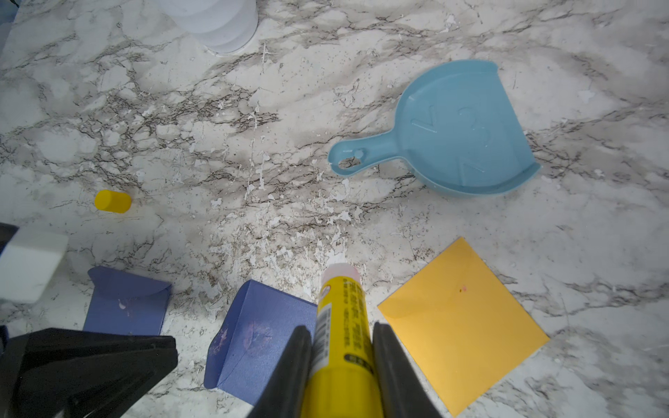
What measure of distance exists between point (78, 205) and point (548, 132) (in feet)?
1.956

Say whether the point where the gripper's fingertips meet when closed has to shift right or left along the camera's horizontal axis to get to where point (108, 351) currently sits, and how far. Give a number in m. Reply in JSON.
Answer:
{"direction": "left", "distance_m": 0.157}

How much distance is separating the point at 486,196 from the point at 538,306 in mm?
105

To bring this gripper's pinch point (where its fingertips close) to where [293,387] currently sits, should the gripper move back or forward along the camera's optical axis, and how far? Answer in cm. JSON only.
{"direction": "back", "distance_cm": 3.2}

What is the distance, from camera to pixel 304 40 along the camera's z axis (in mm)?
317

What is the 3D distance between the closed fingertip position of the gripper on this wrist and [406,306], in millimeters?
162

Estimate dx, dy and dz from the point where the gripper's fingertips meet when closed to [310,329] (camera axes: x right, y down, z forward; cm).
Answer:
(-2.7, 6.9, 15.2)

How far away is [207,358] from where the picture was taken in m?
0.259

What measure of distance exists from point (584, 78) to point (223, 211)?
42.7 cm

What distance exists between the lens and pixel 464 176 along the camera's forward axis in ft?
0.813

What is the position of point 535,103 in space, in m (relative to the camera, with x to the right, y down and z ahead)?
(0.214, -0.104, 0.252)

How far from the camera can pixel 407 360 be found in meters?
0.065

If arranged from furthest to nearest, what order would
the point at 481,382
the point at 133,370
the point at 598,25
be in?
1. the point at 598,25
2. the point at 481,382
3. the point at 133,370

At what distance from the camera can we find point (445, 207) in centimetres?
24.8

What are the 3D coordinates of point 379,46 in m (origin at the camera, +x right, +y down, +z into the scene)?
(0.054, -0.190, 0.296)

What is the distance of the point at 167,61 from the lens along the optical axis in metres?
0.351

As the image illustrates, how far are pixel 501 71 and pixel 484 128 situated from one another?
69mm

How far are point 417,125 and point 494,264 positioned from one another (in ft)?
0.517

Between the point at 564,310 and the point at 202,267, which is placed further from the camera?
the point at 202,267

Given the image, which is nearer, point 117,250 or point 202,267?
point 202,267

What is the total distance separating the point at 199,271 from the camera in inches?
11.04

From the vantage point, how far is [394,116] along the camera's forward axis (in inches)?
9.81

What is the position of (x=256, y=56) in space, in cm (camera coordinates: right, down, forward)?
(-11.0, -19.6, 32.5)

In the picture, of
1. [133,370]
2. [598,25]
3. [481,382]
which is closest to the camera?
[133,370]

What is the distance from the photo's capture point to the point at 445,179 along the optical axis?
0.250m

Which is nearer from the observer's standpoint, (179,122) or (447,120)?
(447,120)

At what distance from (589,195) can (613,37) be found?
17.0cm
